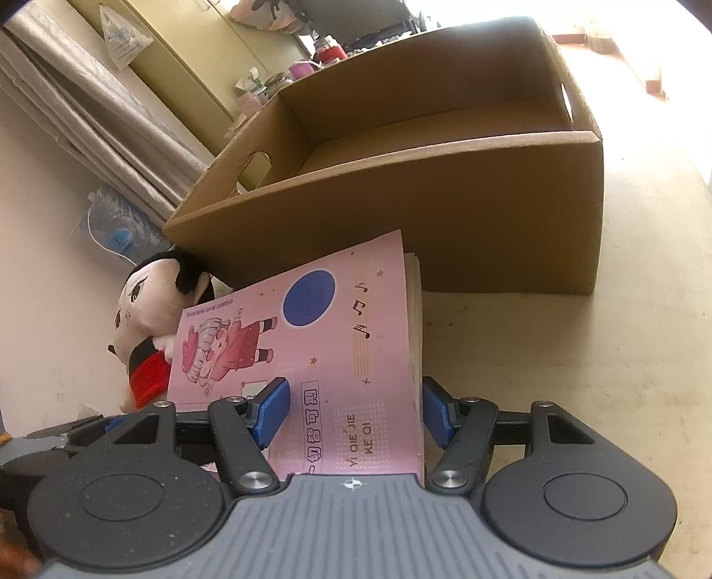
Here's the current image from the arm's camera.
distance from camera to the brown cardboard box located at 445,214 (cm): 15.9
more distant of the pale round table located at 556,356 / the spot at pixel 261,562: pale round table located at 556,356
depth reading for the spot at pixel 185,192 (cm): 103.0
